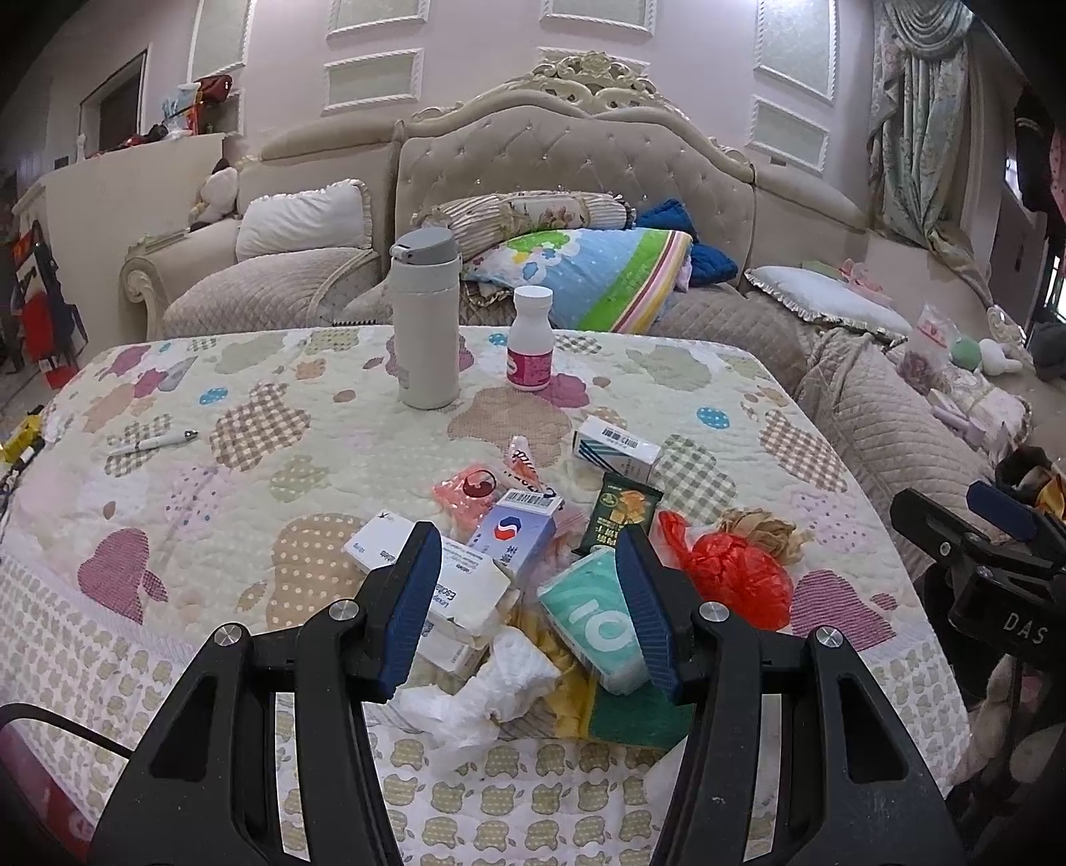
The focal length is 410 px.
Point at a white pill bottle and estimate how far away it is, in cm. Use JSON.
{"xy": [530, 348], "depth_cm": 41.4}
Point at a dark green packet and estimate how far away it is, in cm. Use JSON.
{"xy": [615, 513], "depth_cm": 29.8}
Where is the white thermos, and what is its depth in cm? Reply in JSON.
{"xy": [424, 320], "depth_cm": 34.6}
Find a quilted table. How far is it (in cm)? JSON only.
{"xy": [266, 426], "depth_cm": 36.3}
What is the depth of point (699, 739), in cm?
4.7
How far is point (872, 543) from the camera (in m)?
0.289
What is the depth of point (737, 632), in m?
0.068
